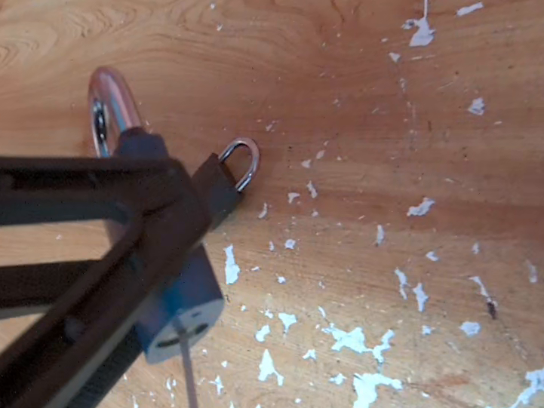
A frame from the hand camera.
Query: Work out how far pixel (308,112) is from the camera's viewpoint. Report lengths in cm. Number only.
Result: 26.9
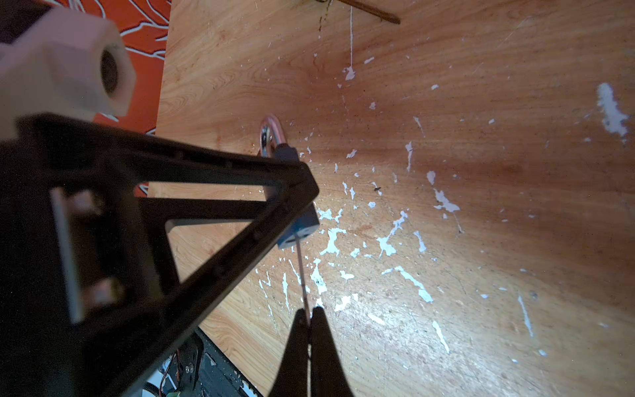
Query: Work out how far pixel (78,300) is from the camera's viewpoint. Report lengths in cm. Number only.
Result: 4.3
